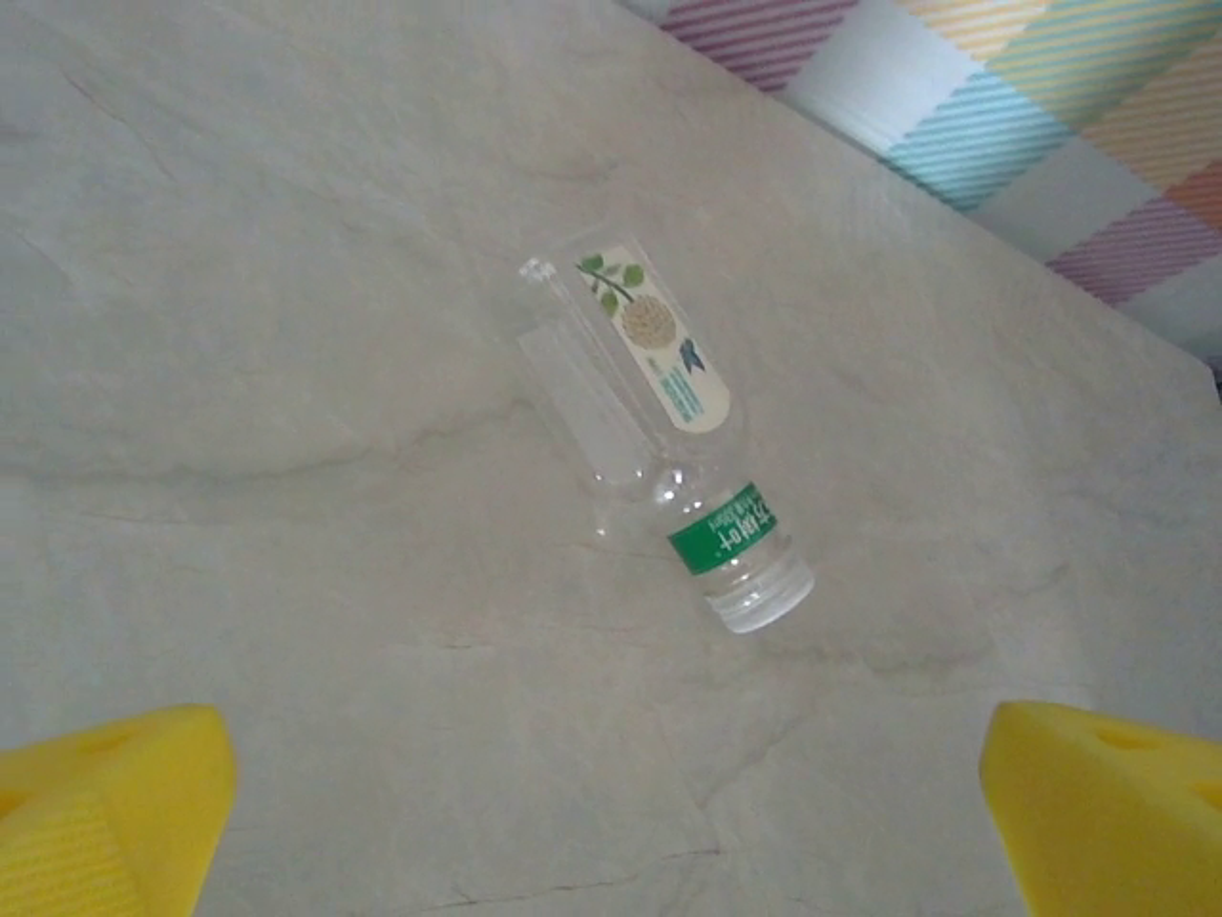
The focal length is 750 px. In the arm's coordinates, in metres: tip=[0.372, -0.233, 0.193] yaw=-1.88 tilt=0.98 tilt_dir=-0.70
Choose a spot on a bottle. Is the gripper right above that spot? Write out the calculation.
Bottle: at (661, 465)
Spot straight below the gripper: (328, 775)
Gap right in the image ≈ 0.100 m
Gap up in the image ≈ 0.110 m
Image right, in the arm's axes = (cos(yaw), sin(yaw)) = (cos(-1.88), sin(-1.88)) = (-0.304, -0.953)
Image up, in the arm's axes = (-sin(yaw), cos(yaw)) = (0.953, -0.304)
Move = gap right * image right + gap up * image up = 0.100 * (-0.304, -0.953) + 0.110 * (0.953, -0.304) = (0.074, -0.129) m
Target = tip + move = (0.372, -0.233) + (0.074, -0.129) = (0.446, -0.362) m
Distance to move = sqrt(0.074^2 + (-0.129)^2) = 0.149 m
Lined up (within 0.02 m)? 0.149 >= 0.02, so no
